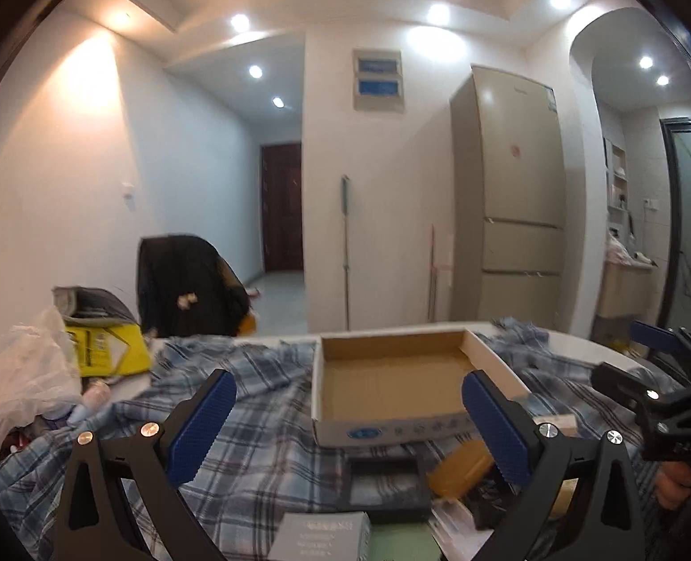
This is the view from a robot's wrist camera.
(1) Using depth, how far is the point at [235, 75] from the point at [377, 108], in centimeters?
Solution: ~175.7 cm
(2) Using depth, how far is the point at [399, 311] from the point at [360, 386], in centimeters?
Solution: ~143.4 cm
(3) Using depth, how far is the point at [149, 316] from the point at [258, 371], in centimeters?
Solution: ~121.9 cm
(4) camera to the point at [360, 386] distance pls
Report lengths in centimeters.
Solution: ~34.4 cm
